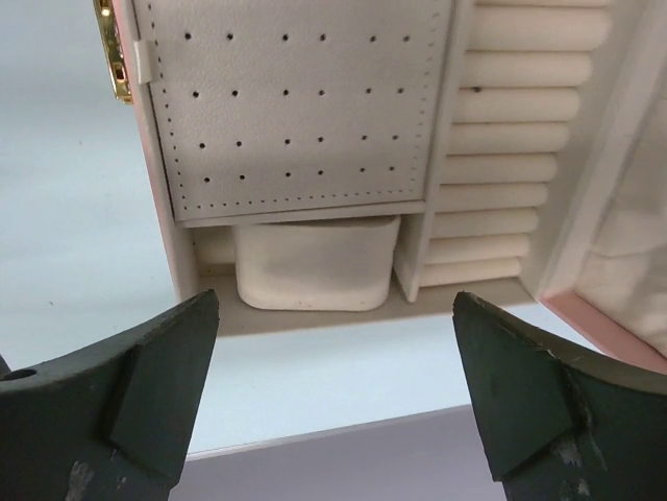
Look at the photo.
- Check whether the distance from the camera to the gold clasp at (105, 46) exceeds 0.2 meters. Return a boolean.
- False
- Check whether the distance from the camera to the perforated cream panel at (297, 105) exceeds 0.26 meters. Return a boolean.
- False
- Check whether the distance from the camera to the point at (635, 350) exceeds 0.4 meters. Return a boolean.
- False
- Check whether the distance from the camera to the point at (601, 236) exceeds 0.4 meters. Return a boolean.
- False
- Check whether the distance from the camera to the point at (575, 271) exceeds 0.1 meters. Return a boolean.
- True
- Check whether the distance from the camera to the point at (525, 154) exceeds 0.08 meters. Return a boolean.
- True
